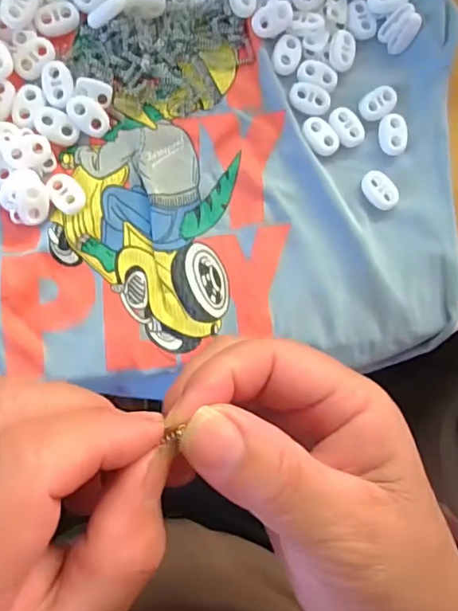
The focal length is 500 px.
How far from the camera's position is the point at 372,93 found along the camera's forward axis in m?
0.271

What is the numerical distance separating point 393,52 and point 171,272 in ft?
0.575

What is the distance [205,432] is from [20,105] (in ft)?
0.641

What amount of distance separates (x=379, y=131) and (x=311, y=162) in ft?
0.142

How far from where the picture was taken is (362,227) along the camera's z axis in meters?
0.270

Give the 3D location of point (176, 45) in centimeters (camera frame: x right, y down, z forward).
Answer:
(-2.8, -13.6, 25.6)

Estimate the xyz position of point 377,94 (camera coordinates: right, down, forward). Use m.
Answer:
(0.081, -0.115, 0.271)

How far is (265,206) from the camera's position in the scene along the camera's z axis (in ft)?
0.862

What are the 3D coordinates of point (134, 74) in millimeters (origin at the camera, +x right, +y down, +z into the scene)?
(-49, -119, 252)

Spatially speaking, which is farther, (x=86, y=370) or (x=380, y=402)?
(x=86, y=370)

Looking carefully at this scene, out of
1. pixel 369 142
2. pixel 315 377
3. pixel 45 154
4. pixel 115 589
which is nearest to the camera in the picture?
pixel 115 589

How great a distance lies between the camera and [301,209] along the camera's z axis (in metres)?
0.264

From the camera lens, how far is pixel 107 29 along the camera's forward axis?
250 mm

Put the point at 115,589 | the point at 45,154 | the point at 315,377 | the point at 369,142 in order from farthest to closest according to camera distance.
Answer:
1. the point at 369,142
2. the point at 45,154
3. the point at 315,377
4. the point at 115,589

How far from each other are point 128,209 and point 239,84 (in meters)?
0.090

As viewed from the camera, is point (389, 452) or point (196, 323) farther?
point (196, 323)

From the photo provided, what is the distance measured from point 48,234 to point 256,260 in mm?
105

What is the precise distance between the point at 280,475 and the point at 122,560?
46mm

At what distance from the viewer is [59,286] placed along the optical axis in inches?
9.73

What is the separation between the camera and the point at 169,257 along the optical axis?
254 mm

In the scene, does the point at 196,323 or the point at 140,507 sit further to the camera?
the point at 196,323

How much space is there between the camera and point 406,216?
0.904 feet

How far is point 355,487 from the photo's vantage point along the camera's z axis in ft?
0.497
